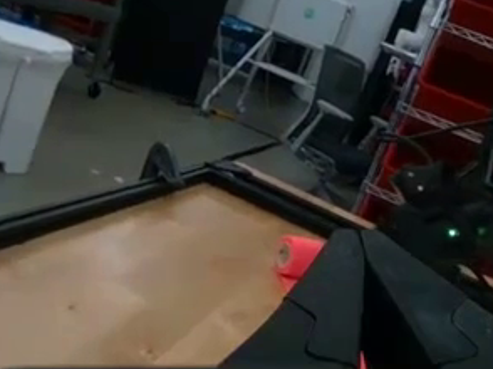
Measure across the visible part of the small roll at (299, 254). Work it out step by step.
Actual span ≈ 4.6 cm
Opposite edges: (293, 277), (304, 236)
Span in pixels = sqrt((304 - 293)^2 + (277 - 236)^2) = 42 px
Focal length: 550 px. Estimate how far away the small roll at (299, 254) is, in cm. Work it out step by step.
Depth = focal length * actual span / span in pixels = 550 * 4.6 / 42 = 60.2 cm
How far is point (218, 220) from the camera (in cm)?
69.6
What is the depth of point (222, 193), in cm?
80.1
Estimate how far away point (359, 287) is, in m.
0.079
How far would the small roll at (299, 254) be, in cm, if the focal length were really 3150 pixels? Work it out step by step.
Depth = focal length * actual span / span in pixels = 3150 * 4.6 / 42 = 345.0 cm
